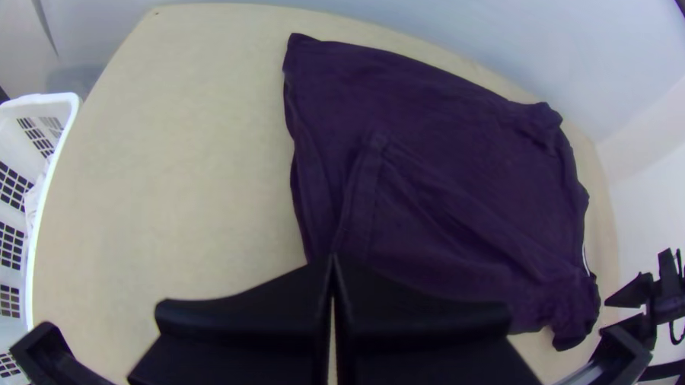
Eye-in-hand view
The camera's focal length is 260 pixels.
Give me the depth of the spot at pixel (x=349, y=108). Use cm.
28.7
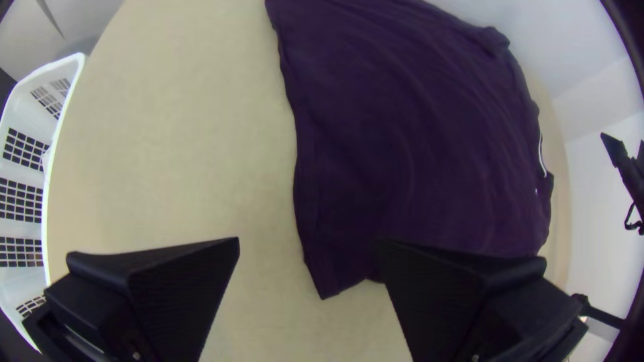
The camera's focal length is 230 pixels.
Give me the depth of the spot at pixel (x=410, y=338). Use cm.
6.8
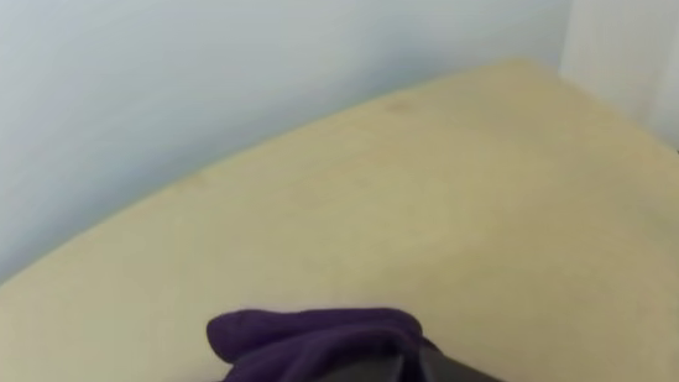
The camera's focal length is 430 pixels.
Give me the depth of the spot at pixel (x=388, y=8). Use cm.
61.7
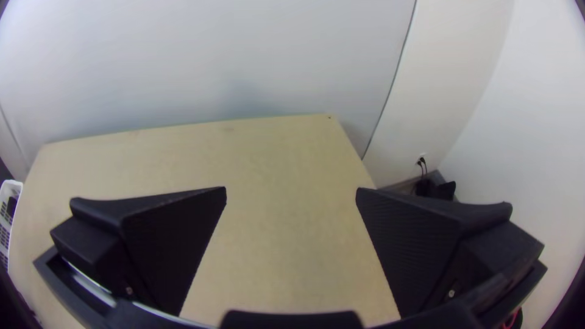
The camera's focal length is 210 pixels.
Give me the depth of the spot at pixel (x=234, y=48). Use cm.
49.2
